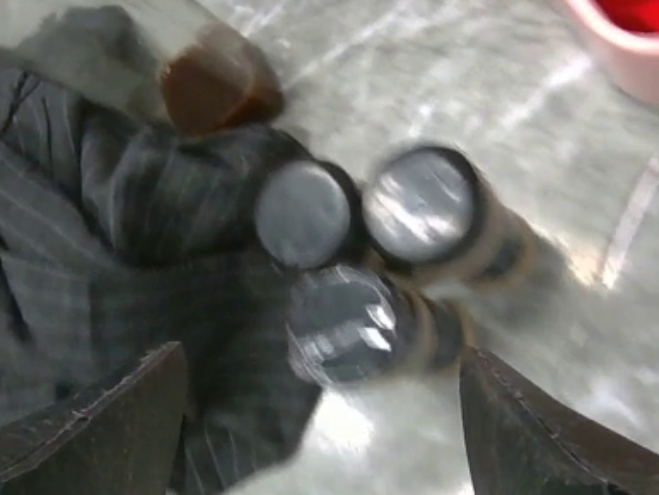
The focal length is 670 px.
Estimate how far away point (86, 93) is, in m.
0.289
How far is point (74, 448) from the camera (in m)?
0.092
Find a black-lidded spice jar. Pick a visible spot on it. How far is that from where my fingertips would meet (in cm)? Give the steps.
Where the fingertips would meet: at (318, 363), depth ≈ 14.9 cm
Black-lidded spice jar: at (361, 326), depth ≈ 21.6 cm
Ahead = object depth - fingertip depth = 21.6 - 14.9 = 6.7 cm
Right of the fingertips ≈ 1.1 cm
Down from the fingertips ≈ -0.3 cm
Distance = √(ahead² + right² + down²) = √(6.7² + 1.1² + (-0.3)²) = 6.8 cm
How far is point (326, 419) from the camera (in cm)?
33.4
